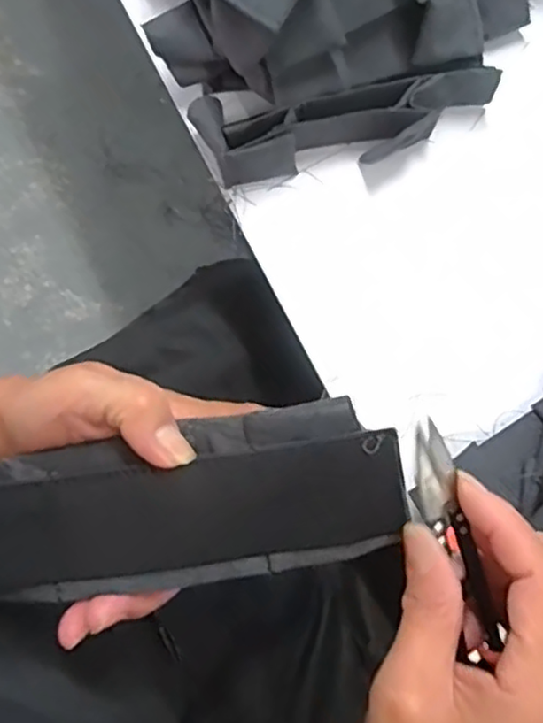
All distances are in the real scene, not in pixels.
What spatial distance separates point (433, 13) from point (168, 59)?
176 mm

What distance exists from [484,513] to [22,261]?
1.229m

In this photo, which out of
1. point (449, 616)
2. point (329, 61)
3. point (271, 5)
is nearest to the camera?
point (449, 616)

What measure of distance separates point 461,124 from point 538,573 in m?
0.338

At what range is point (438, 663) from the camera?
225mm

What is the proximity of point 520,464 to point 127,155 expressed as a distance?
3.572 ft

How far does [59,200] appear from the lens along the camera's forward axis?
51.30 inches

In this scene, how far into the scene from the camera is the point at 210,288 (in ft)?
2.075

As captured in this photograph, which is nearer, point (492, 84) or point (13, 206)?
point (492, 84)

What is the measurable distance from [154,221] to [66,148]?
0.230m

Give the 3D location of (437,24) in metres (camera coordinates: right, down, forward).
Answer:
(0.105, -0.214, 0.391)

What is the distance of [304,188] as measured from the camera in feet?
1.527

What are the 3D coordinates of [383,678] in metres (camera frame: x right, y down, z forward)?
(0.037, 0.100, 0.228)

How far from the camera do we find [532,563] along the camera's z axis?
215mm

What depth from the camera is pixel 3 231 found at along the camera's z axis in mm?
1312

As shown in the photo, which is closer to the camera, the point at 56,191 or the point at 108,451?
the point at 108,451

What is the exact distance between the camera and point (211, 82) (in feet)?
1.468

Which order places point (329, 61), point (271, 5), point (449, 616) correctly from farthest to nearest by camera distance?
point (329, 61) → point (271, 5) → point (449, 616)

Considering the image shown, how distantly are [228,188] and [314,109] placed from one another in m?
0.083

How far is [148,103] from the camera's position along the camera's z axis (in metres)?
1.253

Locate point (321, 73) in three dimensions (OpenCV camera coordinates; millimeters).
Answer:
(32, -187, 407)

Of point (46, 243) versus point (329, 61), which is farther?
point (46, 243)

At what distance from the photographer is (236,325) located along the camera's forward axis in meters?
0.586
